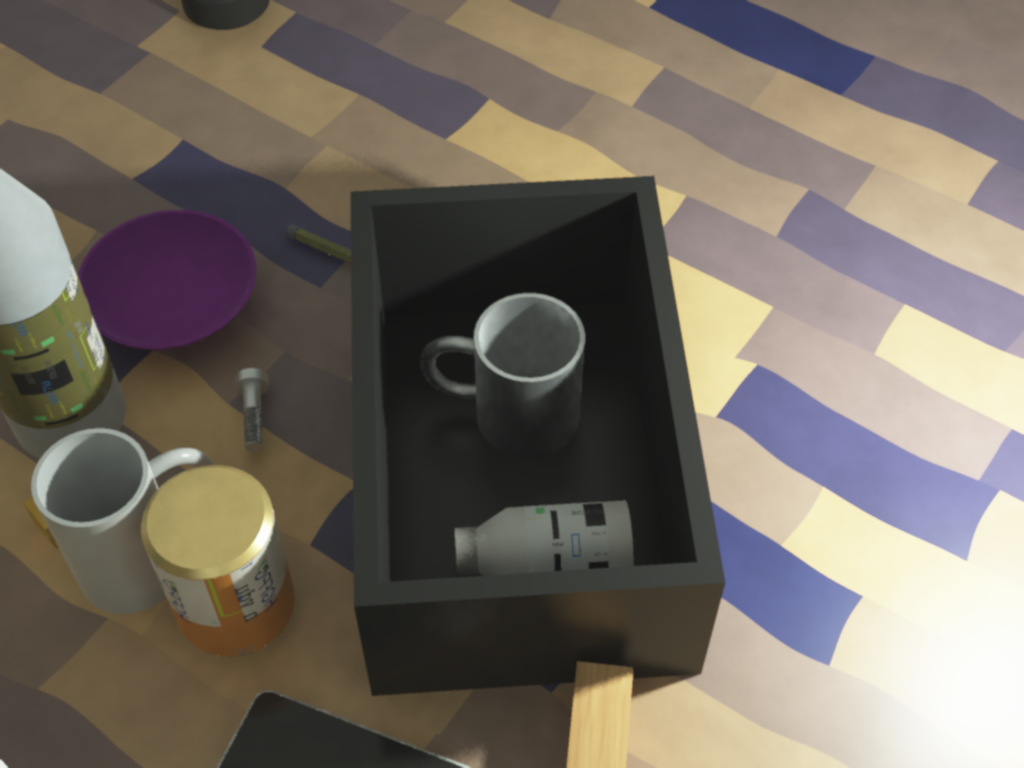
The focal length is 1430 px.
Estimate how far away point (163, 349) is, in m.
0.98
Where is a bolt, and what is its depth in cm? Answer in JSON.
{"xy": [252, 393], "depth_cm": 97.0}
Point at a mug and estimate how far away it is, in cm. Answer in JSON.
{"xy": [96, 491], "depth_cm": 88.8}
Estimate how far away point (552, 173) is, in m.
1.11
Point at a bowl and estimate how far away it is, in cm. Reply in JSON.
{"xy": [168, 279], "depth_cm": 104.4}
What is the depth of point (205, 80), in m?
1.17
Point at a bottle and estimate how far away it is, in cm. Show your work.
Position in the image: (547, 540)
Edge pixels: (456, 544), (631, 533)
Apparent span = sqrt((631 - 456)^2 + (544 - 533)^2) = 175 px
True span ≈ 10.6 cm
Distance = focal length * true span / apparent span = 1430 * 10.6 / 175 = 86.6 cm
